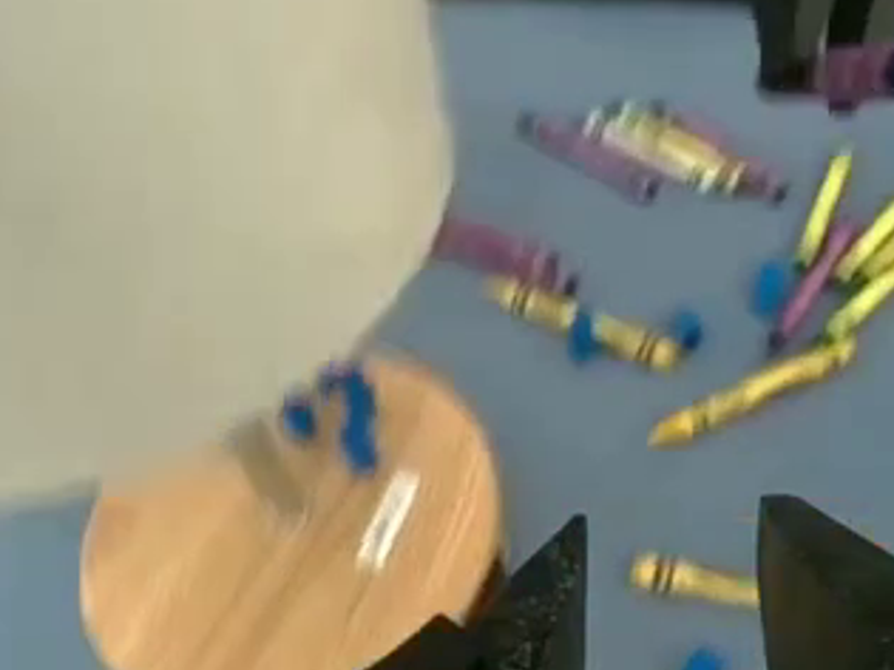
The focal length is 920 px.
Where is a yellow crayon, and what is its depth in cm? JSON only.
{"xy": [824, 359], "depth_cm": 36.0}
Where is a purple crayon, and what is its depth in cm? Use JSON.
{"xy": [560, 140], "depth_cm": 46.1}
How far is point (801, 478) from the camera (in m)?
0.336
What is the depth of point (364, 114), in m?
0.146
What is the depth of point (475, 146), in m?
0.469
